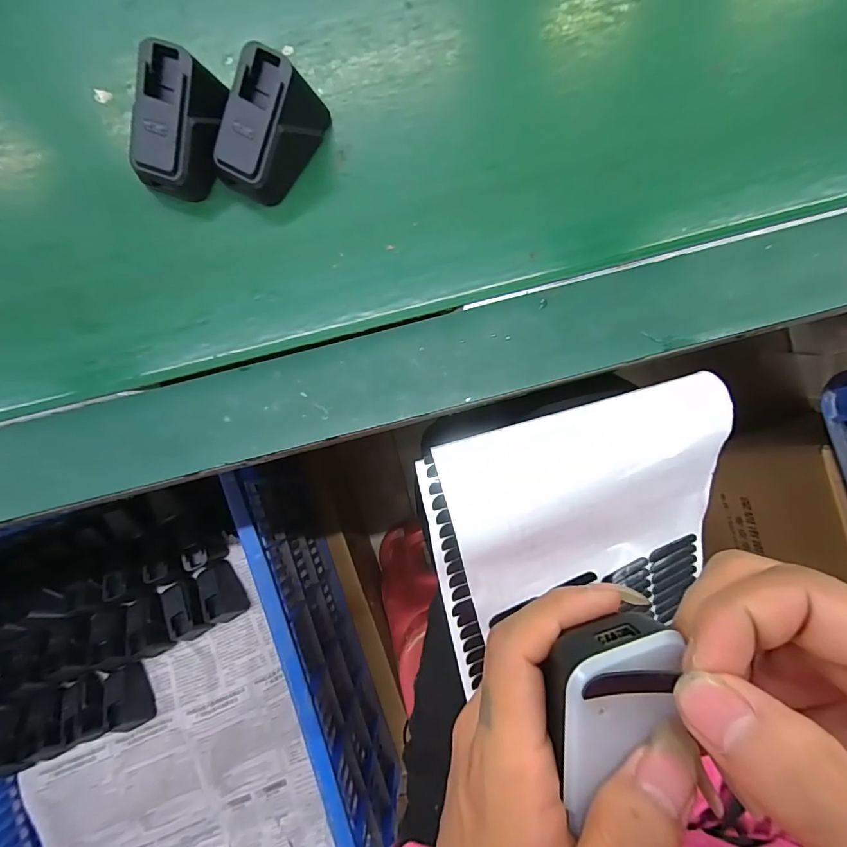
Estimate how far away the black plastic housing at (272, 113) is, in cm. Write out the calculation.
Endpoints: (290, 61), (228, 186)
Real size ≈ 7.7 cm
Size in the image = √((290 − 228)² + (186 − 61)²) = 140 px
Focal length ≈ 450 px
Distance from the camera = focal length × real size / size in the image = 450 × 7.7 / 140 = 24.8 cm
